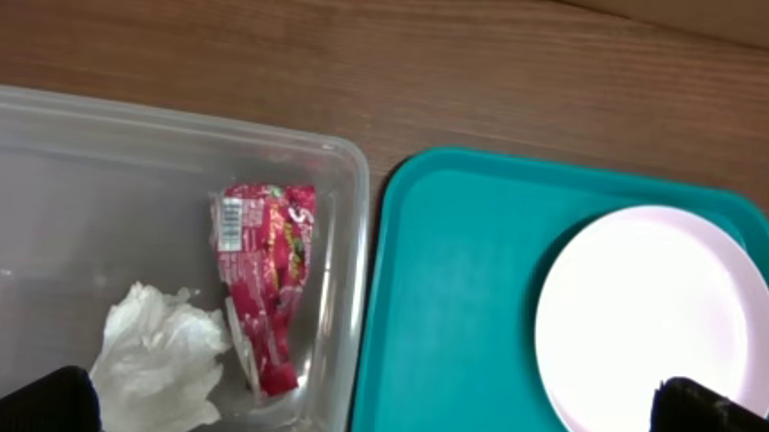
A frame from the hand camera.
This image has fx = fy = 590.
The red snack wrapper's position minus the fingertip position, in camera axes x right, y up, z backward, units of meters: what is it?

[-0.074, 0.022, -0.281]

